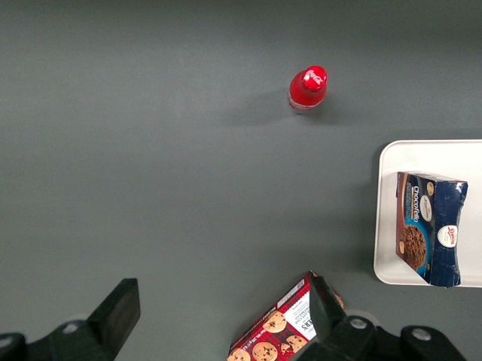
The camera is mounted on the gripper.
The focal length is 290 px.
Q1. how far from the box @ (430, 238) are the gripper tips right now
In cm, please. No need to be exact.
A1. 37 cm

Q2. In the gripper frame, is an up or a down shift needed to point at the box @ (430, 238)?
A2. down

